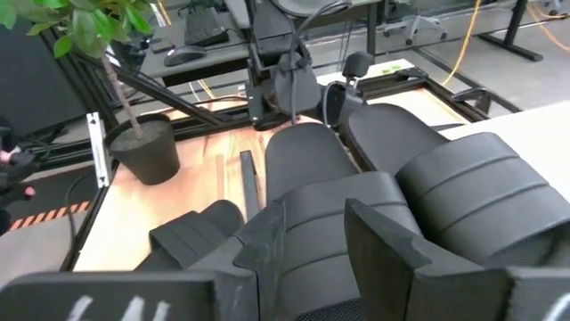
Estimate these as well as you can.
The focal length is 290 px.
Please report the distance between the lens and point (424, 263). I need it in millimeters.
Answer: That's 61 mm.
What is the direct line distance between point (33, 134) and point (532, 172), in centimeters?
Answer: That's roughly 344.0 cm.
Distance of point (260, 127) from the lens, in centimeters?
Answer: Looks like 65.0 cm.
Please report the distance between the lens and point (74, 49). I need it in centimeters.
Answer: Roughly 51.4 cm.
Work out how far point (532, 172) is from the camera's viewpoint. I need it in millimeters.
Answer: Around 181 mm.
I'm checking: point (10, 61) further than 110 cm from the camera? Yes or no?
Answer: Yes
